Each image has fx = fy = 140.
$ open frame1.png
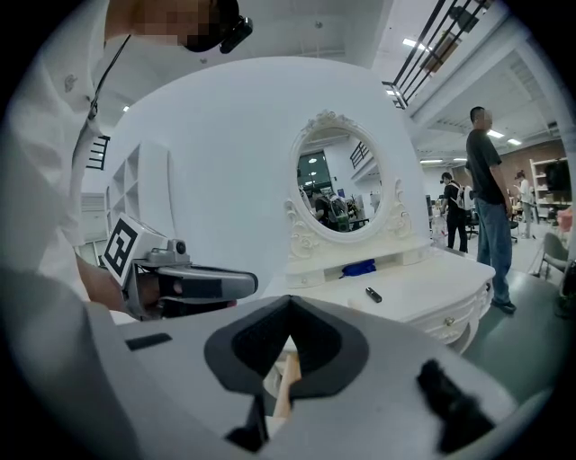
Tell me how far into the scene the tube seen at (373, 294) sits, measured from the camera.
That's 39.5 centimeters.
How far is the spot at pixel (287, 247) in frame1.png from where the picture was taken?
Close to 72.7 centimeters.
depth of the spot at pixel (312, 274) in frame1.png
I'd say 57.9 centimeters.
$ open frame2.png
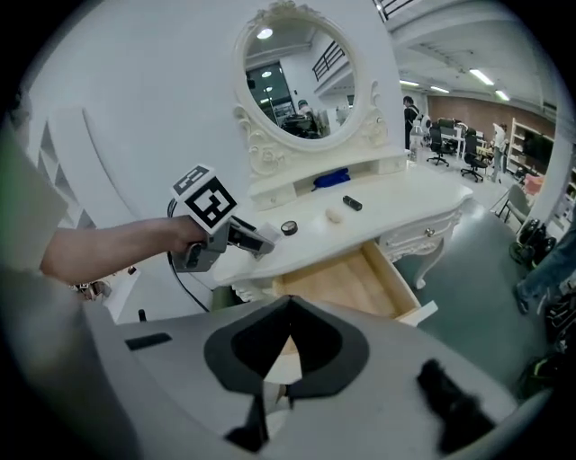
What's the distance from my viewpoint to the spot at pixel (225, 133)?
46.3 centimeters from the camera.
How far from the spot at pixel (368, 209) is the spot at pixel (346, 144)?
That's roughly 35.2 centimeters.
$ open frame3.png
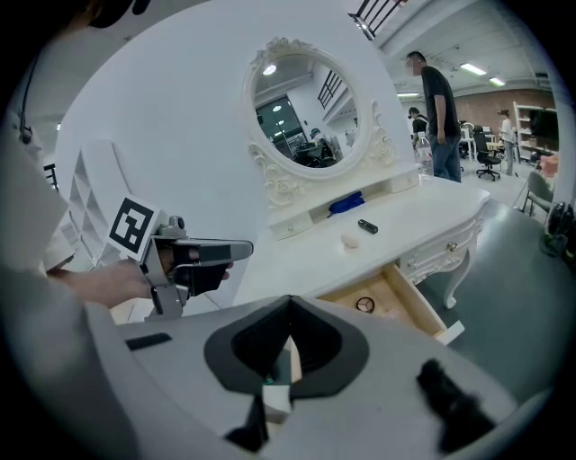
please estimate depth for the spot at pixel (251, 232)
Maybe 71.6 centimeters.
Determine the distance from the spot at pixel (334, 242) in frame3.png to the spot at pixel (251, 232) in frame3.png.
Around 46.1 centimeters.
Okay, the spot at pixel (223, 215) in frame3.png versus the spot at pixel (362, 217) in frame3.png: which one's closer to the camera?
It looks like the spot at pixel (362, 217) in frame3.png is nearer.
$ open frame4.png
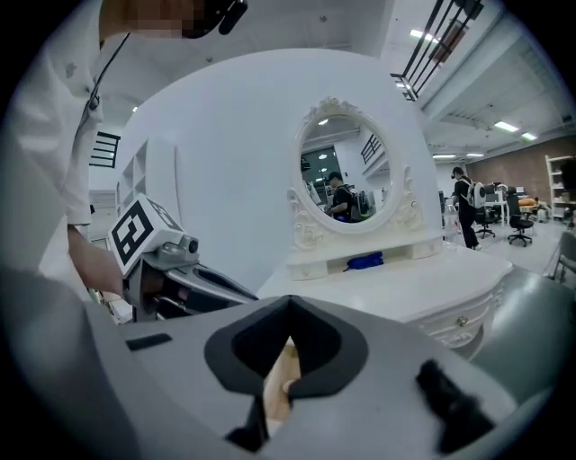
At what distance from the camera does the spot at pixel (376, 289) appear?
Around 37.2 centimeters.
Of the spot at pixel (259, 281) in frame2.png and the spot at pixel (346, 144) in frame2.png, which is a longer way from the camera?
The spot at pixel (346, 144) in frame2.png sits farther back.
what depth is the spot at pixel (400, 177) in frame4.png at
Estimated at 52.9 centimeters.
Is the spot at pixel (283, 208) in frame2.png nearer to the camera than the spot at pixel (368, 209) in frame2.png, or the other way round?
It looks like the spot at pixel (368, 209) in frame2.png is nearer.
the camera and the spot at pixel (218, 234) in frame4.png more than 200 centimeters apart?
No.
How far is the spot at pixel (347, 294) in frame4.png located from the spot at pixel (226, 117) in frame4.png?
My estimate is 119.1 centimeters.
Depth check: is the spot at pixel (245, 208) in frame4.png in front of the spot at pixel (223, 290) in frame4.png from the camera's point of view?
No.
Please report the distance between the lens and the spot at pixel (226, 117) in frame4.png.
Somewhere near 70.7 centimeters.
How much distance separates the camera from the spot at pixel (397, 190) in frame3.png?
The spot at pixel (397, 190) in frame3.png sits about 49.7 centimeters away.
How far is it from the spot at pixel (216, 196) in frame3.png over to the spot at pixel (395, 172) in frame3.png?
Straight line: 84.1 centimeters.
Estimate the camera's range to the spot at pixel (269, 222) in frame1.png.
About 72.9 centimeters.
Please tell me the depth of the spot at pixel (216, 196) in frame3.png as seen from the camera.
About 62.8 centimeters from the camera.
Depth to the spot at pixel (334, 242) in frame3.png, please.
About 41.9 centimeters.
